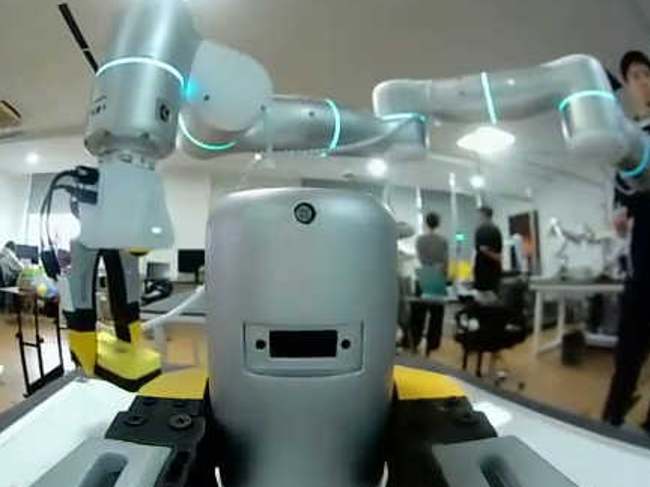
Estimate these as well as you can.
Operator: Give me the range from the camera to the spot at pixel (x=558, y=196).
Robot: The spot at pixel (x=558, y=196) sits about 128 inches away.
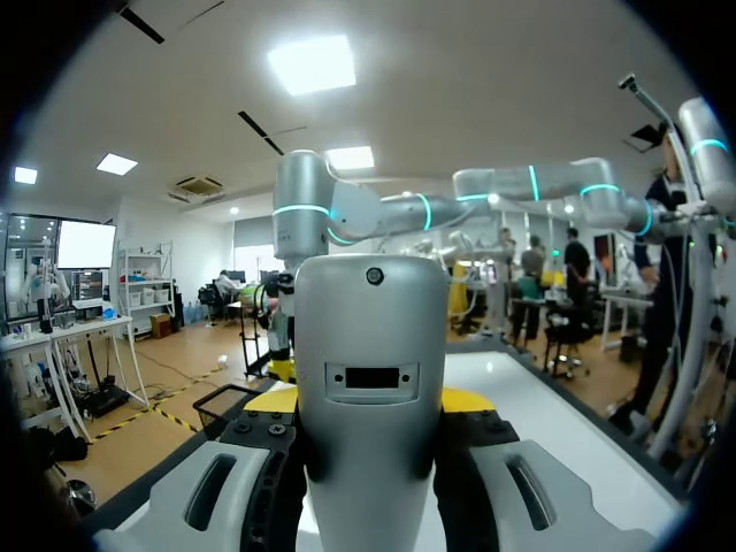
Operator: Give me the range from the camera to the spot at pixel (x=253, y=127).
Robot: The spot at pixel (x=253, y=127) sits about 78 inches away.
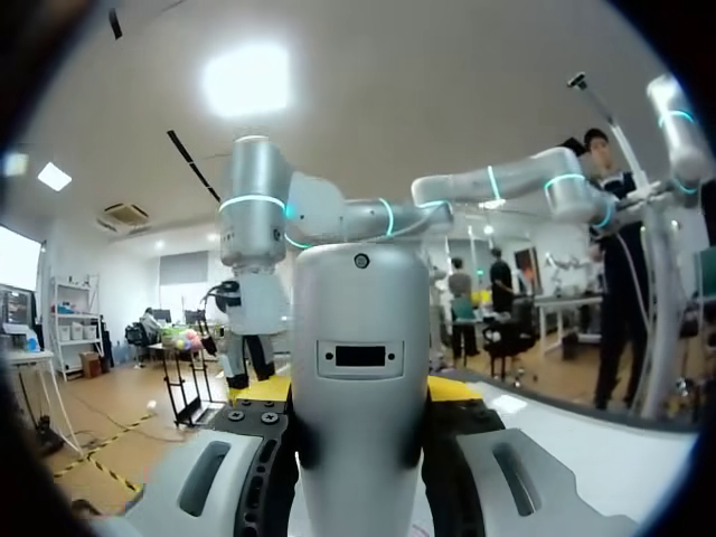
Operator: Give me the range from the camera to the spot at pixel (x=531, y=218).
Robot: The spot at pixel (x=531, y=218) sits about 144 inches away.
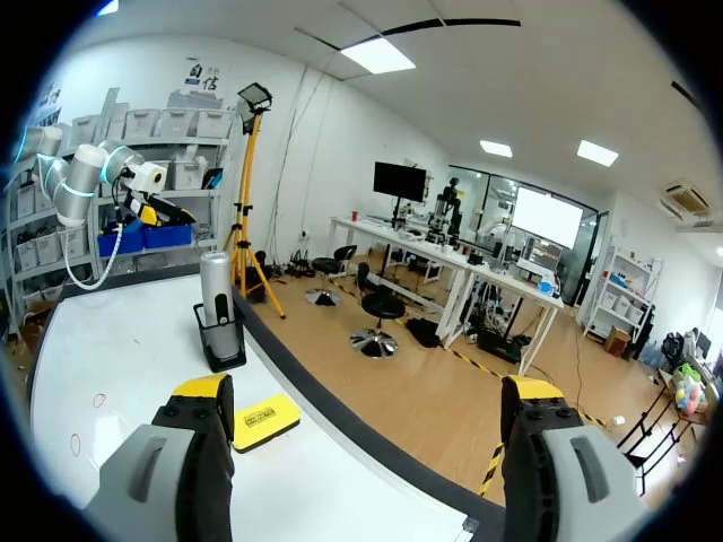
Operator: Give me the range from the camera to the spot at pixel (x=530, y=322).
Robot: The spot at pixel (x=530, y=322) sits about 112 inches away.
